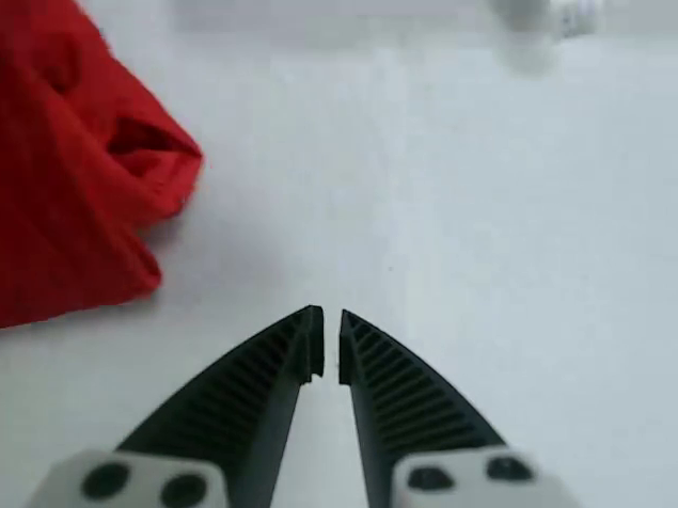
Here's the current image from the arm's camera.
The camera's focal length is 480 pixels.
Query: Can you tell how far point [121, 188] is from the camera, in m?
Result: 0.123 metres
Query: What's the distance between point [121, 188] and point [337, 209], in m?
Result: 0.061 metres
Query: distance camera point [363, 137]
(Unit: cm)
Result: 14.7 centimetres
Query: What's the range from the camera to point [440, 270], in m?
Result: 0.155 metres
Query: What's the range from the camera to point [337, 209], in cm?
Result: 15.1 centimetres
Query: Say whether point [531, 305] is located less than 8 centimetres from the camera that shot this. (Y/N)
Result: N
